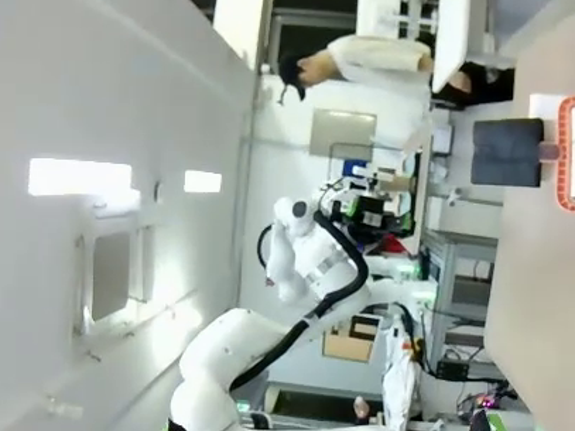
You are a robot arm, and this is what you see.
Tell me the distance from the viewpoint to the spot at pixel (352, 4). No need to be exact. 526 cm
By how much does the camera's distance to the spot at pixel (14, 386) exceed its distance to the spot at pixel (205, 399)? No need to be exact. 121 cm
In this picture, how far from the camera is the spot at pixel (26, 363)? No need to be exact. 214 cm
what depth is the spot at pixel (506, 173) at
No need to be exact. 59 cm
